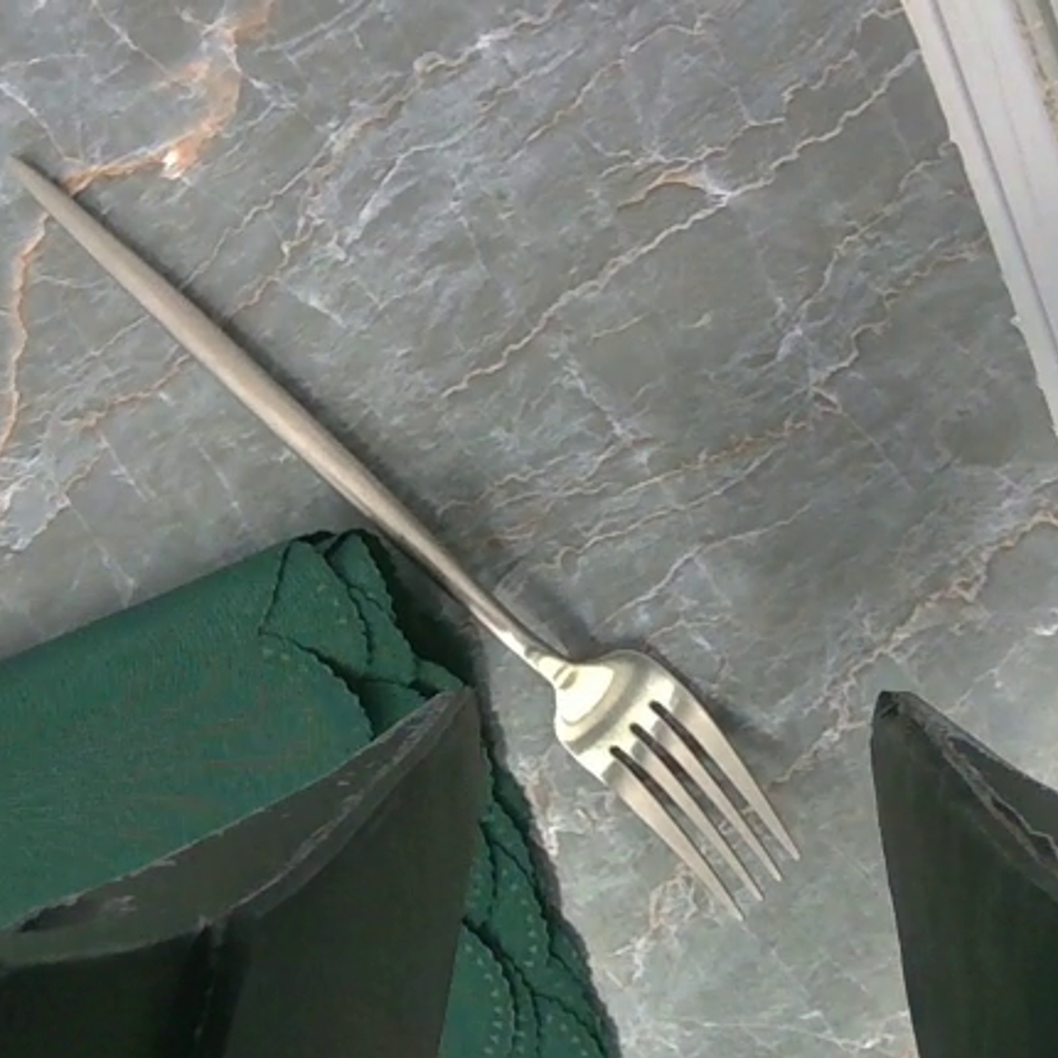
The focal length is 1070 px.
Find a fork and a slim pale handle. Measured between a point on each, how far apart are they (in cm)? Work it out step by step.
Fork: pixel (636, 727), depth ≈ 21.9 cm
Slim pale handle: pixel (151, 289), depth ≈ 22.1 cm
Difference across the image ≈ 13.6 cm
Depth difference = 22.1 - 21.9 = 0.2 cm
Total distance = √(difference across the image² + depth difference²) = √(13.6² + 0.2²) = 13.6 cm
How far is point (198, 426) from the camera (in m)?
0.23
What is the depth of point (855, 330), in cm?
20.7
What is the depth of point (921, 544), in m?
0.21
